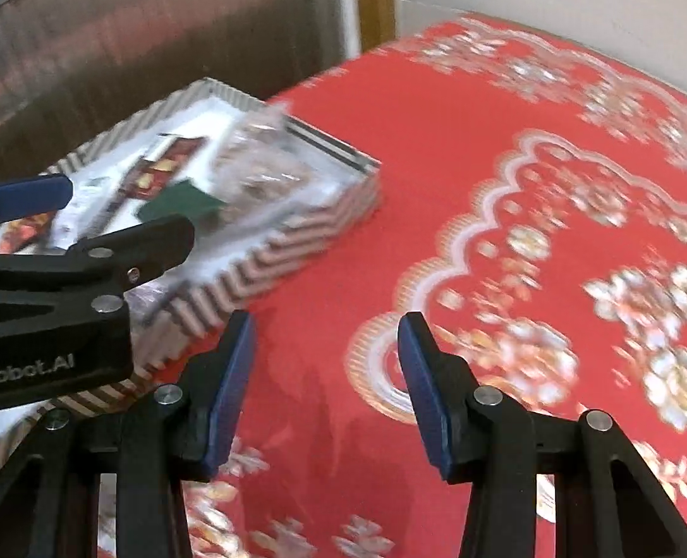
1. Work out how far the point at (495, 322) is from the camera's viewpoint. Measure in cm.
about 20.0 cm
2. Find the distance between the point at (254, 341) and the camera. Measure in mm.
about 116 mm
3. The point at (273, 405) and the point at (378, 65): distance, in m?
about 0.375 m
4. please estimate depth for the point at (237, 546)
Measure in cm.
about 14.2 cm
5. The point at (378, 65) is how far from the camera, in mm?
about 392 mm
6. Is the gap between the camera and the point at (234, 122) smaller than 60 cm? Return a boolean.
true
